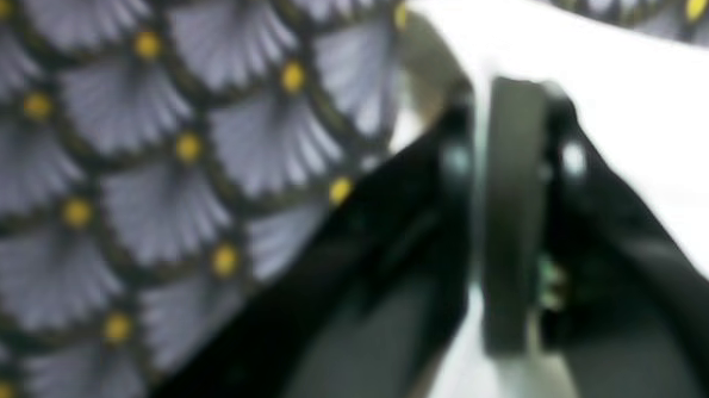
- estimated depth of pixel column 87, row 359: 0.153 metres.
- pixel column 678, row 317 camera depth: 0.063 metres.
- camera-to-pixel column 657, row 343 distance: 0.065 metres.
